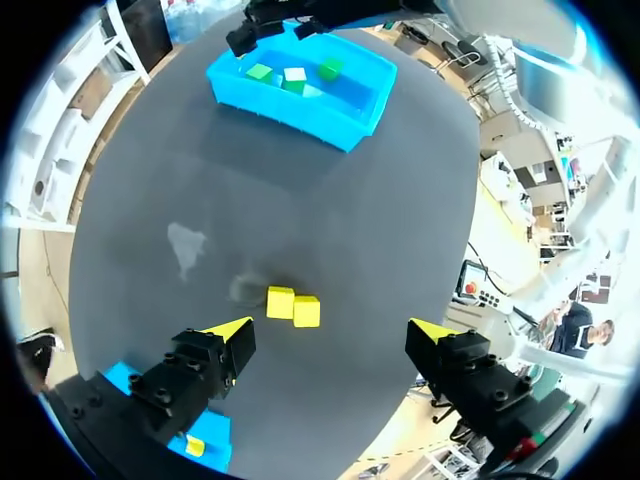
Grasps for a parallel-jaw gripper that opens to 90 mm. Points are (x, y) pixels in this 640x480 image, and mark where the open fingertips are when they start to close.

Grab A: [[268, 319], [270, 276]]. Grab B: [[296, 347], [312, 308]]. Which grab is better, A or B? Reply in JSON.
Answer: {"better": "A", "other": "finger_hits_object"}

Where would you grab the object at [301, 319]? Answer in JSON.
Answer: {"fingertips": [[284, 324], [299, 282]]}

